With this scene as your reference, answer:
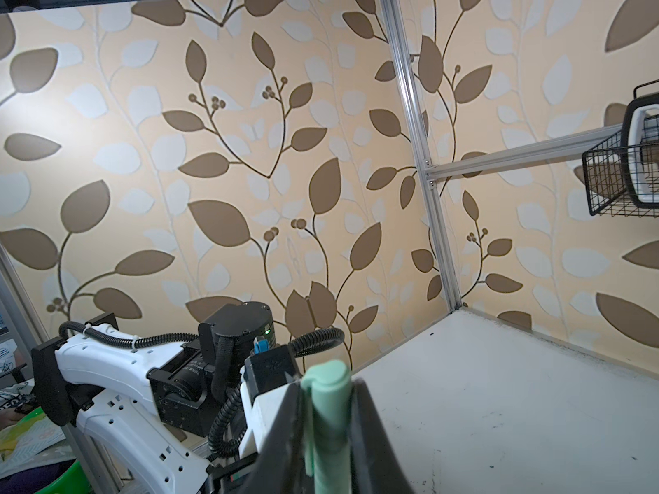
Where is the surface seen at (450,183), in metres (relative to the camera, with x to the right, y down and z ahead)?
(0.356, -0.175, 0.818)

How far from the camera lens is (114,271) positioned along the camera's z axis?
1.974 feet

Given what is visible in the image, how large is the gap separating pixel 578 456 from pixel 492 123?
2.007 feet

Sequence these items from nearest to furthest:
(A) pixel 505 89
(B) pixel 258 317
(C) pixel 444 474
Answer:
(B) pixel 258 317, (C) pixel 444 474, (A) pixel 505 89

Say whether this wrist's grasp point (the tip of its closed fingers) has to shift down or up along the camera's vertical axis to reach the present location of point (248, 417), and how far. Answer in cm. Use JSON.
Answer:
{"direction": "down", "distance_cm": 5.5}

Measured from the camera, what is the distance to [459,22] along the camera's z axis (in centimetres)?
64.3

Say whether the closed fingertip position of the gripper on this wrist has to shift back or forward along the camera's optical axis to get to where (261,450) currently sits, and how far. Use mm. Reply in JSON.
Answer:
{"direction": "back", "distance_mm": 27}

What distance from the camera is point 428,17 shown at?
710 millimetres

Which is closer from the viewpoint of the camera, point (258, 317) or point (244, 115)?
point (258, 317)

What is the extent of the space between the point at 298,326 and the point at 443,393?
0.379 m

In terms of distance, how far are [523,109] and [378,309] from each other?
1.942 ft

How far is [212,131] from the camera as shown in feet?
2.132

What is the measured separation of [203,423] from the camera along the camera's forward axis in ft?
0.896

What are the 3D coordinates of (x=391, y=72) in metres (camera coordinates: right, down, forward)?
(0.185, -0.488, 0.818)

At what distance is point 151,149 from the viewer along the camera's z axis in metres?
0.606

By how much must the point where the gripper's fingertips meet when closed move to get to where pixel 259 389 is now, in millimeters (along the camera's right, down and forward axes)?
(-40, 32, 72)

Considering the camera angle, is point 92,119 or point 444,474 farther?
point 92,119

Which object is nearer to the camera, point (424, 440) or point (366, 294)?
point (424, 440)

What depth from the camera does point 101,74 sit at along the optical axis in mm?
560

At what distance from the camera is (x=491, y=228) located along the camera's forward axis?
74.6 centimetres

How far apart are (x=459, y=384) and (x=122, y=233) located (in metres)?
0.805

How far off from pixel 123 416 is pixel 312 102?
0.722 metres

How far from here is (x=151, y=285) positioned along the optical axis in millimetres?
630

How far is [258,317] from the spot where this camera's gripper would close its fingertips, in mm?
189

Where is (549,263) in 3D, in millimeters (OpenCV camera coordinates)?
(502, 34, 642)

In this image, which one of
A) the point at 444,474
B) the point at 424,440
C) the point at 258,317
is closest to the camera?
the point at 258,317

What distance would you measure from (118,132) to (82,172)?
0.106 m
